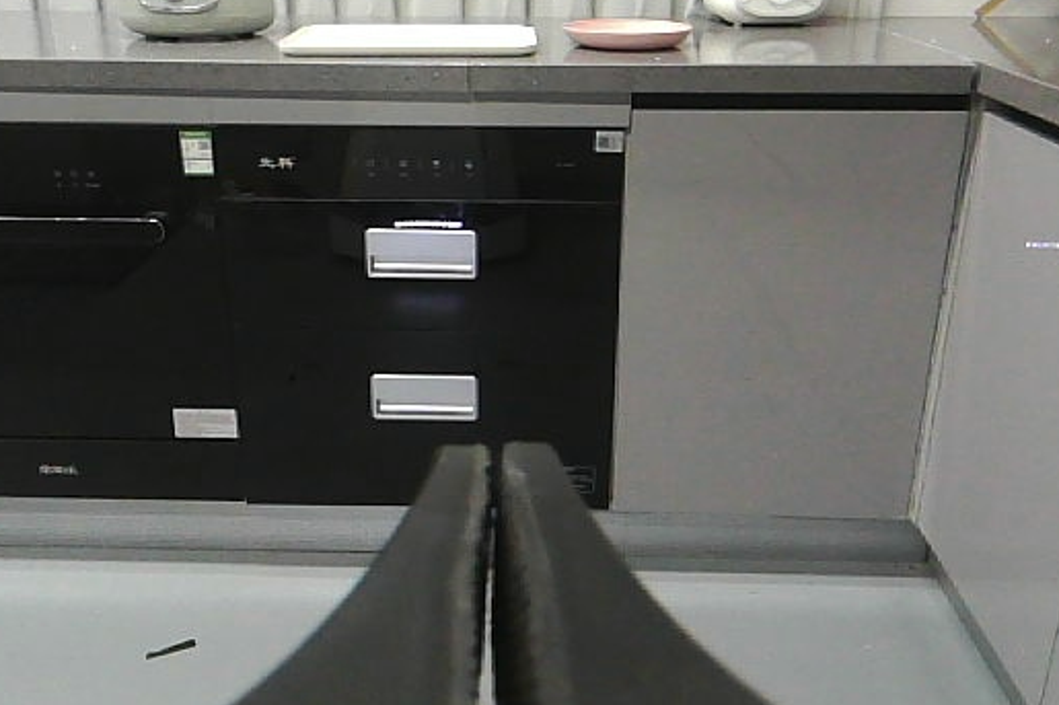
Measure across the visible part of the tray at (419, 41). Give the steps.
True size ~ 38.1 cm
Opposite edges: (280, 41), (537, 41)
Apparent size = 537 - 280 = 257 px
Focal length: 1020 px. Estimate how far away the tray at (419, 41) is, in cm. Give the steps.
Depth = focal length * true size / apparent size = 1020 * 38.1 / 257 = 151.2 cm
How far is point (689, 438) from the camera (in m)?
1.577
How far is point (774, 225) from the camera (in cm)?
144.8
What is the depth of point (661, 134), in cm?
141.0
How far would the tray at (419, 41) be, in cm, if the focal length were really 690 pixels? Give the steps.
Depth = focal length * true size / apparent size = 690 * 38.1 / 257 = 102.3 cm
